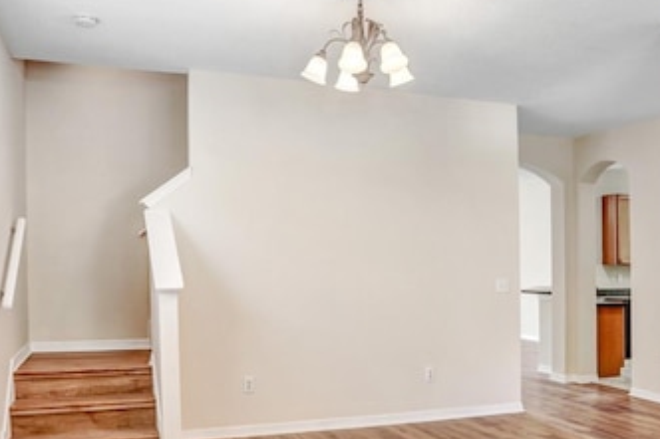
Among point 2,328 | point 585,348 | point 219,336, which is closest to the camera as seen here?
point 2,328

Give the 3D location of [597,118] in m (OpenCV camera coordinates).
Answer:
(2.50, -0.94, 5.91)

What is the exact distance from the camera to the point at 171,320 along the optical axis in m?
4.01

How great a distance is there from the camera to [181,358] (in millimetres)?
4620

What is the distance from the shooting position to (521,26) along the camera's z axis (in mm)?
3751

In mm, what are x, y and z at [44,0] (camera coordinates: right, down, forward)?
(-1468, -1121, 3508)

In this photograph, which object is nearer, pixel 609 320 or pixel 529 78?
pixel 529 78

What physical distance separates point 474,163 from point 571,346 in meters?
2.58

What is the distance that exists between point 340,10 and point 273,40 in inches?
25.2

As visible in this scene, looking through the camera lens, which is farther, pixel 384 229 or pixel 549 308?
pixel 549 308

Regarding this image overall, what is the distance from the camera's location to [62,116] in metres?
5.48

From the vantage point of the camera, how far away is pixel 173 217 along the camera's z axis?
4.67 meters

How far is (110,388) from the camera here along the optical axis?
4.40 m

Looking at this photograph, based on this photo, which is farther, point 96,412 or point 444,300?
point 444,300

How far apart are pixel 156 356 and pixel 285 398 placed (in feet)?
3.45

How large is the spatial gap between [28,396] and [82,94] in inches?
100

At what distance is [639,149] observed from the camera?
20.0ft

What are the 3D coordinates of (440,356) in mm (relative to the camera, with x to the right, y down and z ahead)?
(935, 1160, 5256)

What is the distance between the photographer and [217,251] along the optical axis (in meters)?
4.73

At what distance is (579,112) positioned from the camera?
572cm

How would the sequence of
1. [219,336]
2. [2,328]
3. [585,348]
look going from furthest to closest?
[585,348], [219,336], [2,328]

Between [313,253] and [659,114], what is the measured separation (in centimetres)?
344

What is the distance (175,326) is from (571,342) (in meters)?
4.50
